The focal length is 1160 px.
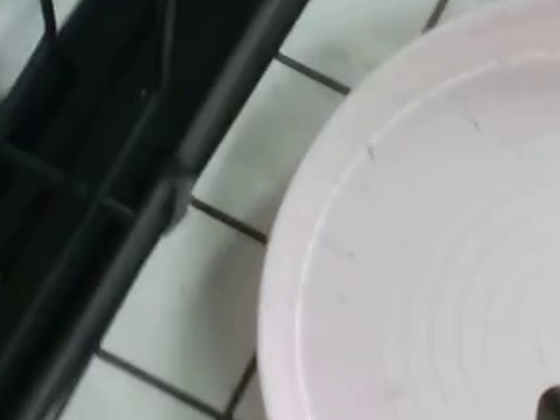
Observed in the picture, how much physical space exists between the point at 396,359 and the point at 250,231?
0.056 m

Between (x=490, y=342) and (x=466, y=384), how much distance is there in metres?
0.014

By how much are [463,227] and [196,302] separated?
0.267 feet

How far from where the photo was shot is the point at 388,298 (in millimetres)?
342

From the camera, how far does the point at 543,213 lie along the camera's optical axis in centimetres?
35.1

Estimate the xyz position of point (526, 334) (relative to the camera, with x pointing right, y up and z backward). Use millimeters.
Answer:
(71, -36, -347)

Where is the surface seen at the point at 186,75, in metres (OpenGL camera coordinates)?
(-0.027, 0.040, -0.341)

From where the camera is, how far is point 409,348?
340mm

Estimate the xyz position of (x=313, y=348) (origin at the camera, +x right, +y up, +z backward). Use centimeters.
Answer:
(0.9, -3.9, -33.6)

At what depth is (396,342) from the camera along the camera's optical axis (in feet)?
1.114

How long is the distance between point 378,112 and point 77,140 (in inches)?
3.50

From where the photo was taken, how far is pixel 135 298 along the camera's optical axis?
33.5 centimetres

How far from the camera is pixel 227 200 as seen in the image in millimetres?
345

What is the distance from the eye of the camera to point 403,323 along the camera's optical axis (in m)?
0.341

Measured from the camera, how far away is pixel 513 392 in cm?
34.4

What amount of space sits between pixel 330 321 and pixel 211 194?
51mm

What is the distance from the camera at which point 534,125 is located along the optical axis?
355 millimetres
